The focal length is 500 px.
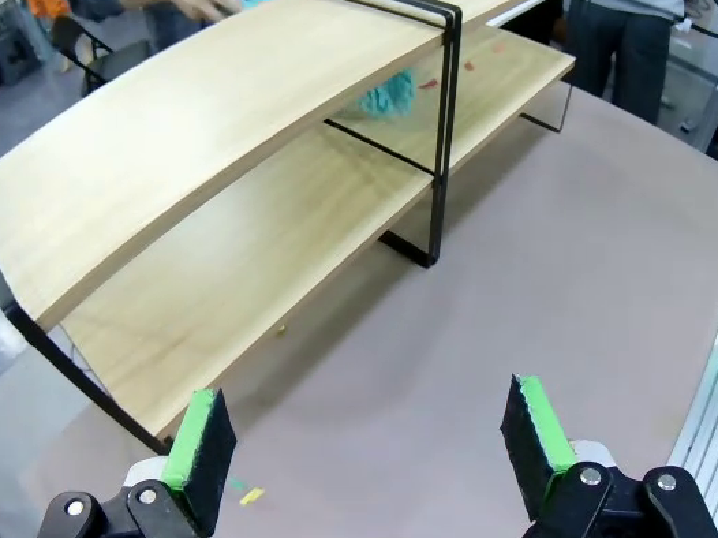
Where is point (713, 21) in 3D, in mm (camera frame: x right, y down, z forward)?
(1467, -1035, 1490)

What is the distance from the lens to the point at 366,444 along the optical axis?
20.66 inches

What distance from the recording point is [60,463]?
19.93 inches

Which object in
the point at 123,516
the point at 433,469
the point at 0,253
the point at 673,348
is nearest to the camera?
the point at 123,516

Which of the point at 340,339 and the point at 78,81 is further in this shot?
the point at 78,81

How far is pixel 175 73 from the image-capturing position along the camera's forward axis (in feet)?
1.25

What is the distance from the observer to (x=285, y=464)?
0.51 metres

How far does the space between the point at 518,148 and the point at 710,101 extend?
1.30 m

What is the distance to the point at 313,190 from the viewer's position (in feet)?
1.78

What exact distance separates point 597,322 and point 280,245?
418 mm

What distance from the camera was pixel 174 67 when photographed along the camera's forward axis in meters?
0.39

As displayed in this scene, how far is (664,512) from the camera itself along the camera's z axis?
76mm

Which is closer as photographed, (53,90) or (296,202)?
(296,202)

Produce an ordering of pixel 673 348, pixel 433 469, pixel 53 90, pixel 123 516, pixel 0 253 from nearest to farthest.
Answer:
pixel 123 516
pixel 0 253
pixel 433 469
pixel 673 348
pixel 53 90

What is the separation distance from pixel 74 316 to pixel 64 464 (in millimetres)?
213

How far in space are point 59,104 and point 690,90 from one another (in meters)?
3.71

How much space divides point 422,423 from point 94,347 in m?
0.36

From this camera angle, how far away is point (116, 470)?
50.5 centimetres

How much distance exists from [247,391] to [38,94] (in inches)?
114.11

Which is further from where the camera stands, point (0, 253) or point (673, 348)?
point (673, 348)

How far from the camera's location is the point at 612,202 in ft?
2.40

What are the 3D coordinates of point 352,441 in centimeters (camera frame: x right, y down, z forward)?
(-0.7, 19.1, 52.7)

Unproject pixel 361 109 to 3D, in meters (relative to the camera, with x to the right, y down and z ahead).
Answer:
(0.002, -0.210, 0.633)
